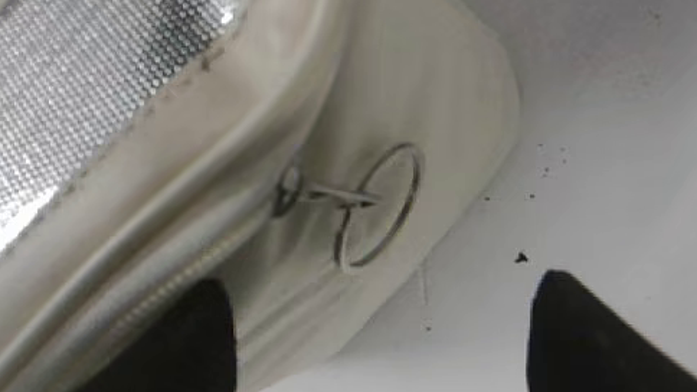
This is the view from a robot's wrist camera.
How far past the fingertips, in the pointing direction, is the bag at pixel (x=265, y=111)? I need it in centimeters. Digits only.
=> 0.6
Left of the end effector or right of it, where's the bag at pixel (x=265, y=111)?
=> left
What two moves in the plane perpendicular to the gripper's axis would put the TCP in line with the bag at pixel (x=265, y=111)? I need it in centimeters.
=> 1.8 to the left / 3.8 up
